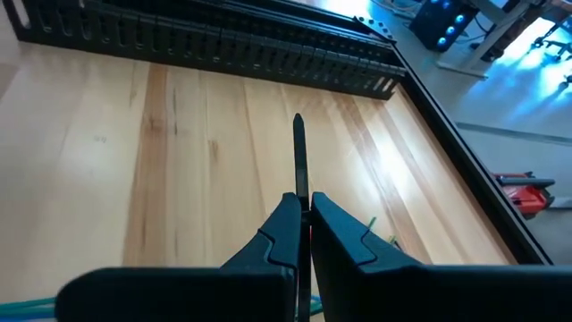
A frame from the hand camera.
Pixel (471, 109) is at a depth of 2.215 m.
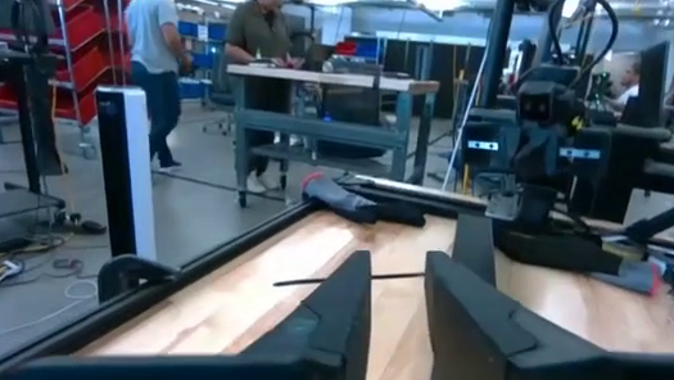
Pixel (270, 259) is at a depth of 0.501 m.
